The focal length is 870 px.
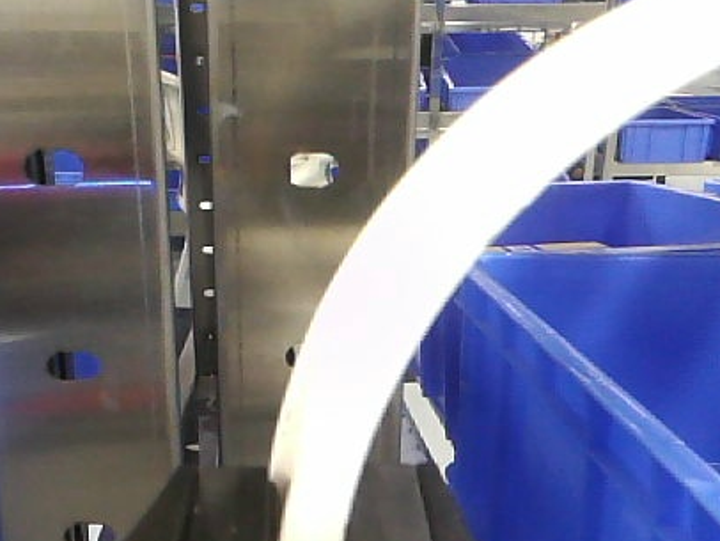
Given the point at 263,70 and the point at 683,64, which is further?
the point at 263,70

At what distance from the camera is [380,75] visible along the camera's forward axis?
200mm

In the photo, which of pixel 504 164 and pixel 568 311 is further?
pixel 568 311

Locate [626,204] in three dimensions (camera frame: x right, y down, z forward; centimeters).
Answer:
(30.2, -7.5, 103.0)

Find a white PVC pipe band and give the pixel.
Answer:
(453, 226)

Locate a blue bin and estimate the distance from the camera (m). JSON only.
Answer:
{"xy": [665, 474], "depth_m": 0.288}

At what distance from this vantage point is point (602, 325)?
2.068 ft

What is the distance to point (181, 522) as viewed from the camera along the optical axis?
0.097 metres

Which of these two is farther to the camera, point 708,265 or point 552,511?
point 708,265

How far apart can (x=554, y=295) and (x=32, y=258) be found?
0.474 metres

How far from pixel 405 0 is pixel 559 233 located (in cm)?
87.0

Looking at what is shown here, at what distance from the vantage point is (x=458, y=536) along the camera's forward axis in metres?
0.095

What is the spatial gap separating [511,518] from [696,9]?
0.426 meters

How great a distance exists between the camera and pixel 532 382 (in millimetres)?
429

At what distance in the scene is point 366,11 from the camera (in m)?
0.197

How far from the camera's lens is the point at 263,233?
0.750 ft

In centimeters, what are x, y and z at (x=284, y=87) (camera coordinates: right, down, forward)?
(-1.7, -4.2, 19.8)

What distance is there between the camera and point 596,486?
35.2 cm
